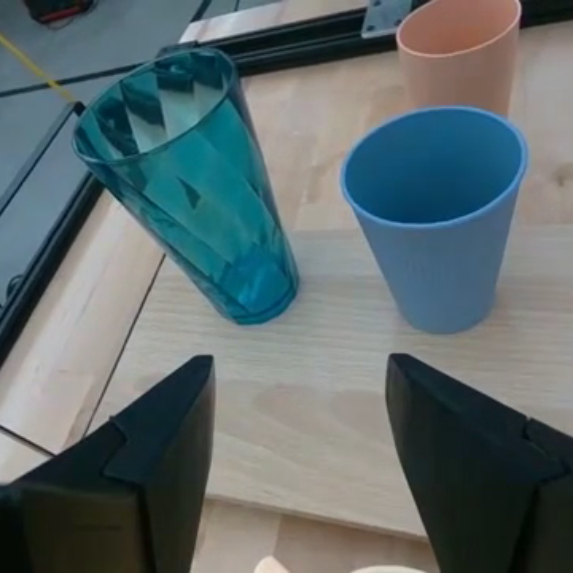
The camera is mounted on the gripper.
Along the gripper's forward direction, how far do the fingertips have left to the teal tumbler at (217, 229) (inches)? 6.8 inches
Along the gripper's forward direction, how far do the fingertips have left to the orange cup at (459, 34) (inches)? 12.5 inches
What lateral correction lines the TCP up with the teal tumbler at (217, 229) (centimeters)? left 3.1 centimeters
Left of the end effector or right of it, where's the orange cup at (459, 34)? right
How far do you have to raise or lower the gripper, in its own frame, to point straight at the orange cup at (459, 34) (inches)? up 4.1 inches
